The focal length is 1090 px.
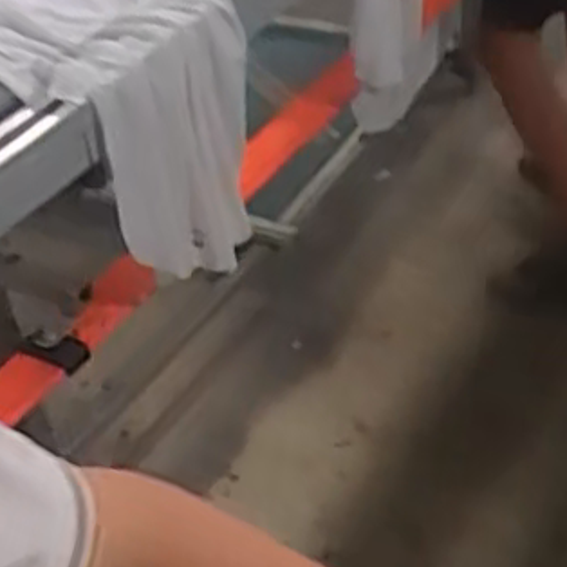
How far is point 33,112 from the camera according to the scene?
1.157m

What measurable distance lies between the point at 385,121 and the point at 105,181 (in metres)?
0.943

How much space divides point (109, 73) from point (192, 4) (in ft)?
0.618

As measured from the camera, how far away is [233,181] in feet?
4.336

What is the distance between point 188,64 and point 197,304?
1.066 ft

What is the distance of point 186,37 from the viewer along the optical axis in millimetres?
1237

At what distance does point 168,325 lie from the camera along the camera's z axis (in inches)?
56.93

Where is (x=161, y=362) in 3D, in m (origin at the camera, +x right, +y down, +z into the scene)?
(-0.165, 0.106, 1.473)

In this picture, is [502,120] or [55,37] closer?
[55,37]

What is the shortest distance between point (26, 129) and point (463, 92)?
137.9cm

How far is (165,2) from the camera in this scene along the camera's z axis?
131.8cm

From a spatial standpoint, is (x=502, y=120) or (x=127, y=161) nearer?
(x=127, y=161)

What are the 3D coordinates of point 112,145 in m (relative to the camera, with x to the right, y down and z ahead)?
(-0.181, -0.146, 1.176)

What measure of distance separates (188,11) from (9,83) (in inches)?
8.86

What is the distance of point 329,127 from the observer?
252.2 cm

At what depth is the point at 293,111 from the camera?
2614 millimetres

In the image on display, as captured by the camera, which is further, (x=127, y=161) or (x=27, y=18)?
(x=27, y=18)

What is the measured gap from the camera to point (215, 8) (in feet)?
4.192

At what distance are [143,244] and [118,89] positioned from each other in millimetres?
173

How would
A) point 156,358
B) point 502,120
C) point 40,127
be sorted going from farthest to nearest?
point 502,120, point 156,358, point 40,127

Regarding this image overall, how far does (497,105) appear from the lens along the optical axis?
2289mm

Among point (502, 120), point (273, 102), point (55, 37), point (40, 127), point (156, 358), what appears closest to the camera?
point (40, 127)

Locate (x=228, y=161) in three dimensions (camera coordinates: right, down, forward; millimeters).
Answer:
(-65, -144, 1313)
